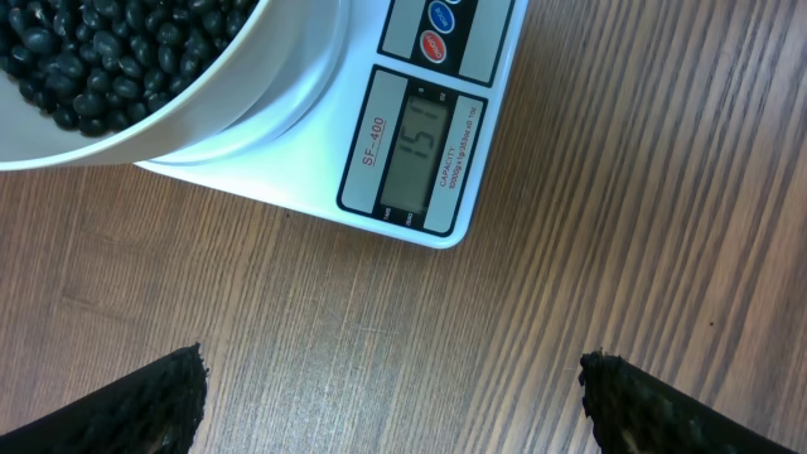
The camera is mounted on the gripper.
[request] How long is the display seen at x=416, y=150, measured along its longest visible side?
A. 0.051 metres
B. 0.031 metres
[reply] A.
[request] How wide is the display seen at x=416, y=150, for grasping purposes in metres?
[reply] 0.021 metres.
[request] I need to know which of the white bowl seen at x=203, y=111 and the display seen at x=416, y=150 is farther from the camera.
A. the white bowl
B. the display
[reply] B.
